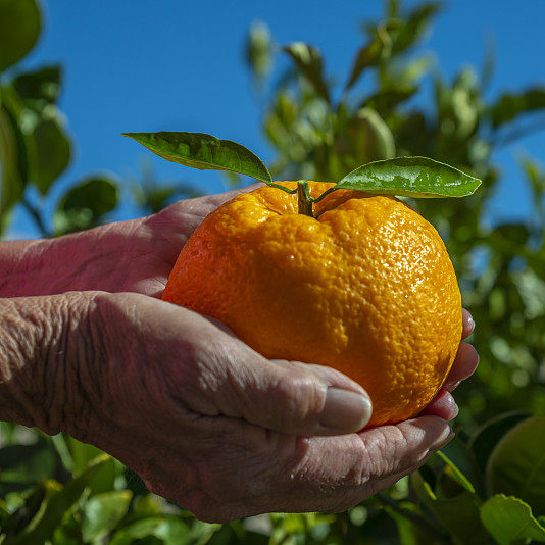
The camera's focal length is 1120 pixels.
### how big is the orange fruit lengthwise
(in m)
0.101

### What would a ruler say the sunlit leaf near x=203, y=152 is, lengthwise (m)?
0.054

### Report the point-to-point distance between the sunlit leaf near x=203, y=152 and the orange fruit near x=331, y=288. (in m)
0.069

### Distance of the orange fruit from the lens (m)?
0.382

